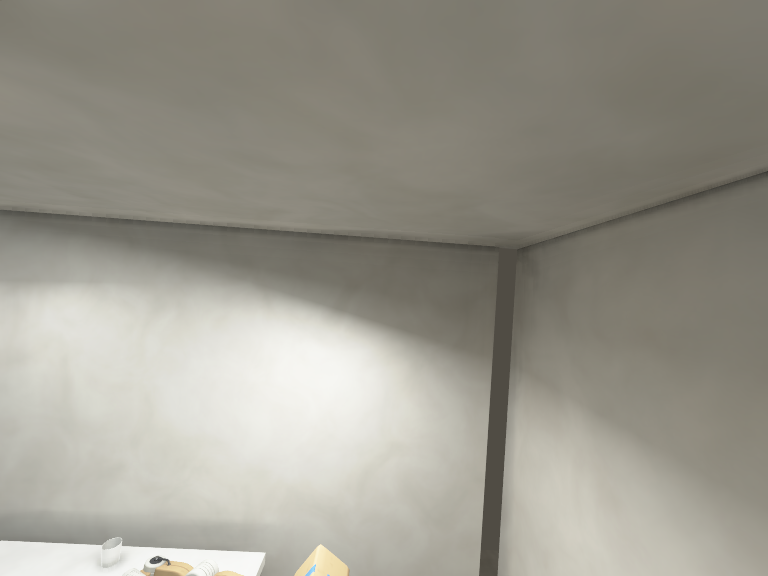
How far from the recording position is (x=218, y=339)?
1.880 m

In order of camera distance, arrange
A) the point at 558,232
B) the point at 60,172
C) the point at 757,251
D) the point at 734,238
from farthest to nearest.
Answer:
the point at 558,232, the point at 60,172, the point at 734,238, the point at 757,251

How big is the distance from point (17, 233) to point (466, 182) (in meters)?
2.600

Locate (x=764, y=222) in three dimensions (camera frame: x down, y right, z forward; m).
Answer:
(-0.151, 0.876, 0.718)

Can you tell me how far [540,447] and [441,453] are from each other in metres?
0.590

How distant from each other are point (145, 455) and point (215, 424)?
1.461ft

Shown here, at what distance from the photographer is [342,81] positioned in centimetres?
51.4

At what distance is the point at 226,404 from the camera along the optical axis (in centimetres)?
187.4

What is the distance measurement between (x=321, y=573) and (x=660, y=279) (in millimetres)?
1327

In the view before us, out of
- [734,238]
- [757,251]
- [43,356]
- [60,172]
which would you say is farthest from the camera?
[43,356]

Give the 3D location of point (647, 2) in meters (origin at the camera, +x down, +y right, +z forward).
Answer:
(-0.318, 0.294, 0.348)

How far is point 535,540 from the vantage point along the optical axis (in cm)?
155.3

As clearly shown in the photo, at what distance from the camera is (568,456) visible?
53.06 inches

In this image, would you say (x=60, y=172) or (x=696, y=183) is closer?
(x=696, y=183)

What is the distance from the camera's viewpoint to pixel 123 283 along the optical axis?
187.0 centimetres

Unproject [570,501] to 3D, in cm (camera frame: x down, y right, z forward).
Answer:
(90.0, 78.6, 131.5)

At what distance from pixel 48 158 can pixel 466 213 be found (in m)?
1.393

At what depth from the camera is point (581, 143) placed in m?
0.655

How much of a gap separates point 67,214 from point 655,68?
268.5 centimetres

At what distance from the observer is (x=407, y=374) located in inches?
75.16

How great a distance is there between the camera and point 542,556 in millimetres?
1485

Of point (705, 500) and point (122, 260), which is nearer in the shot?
point (705, 500)

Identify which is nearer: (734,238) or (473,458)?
(734,238)
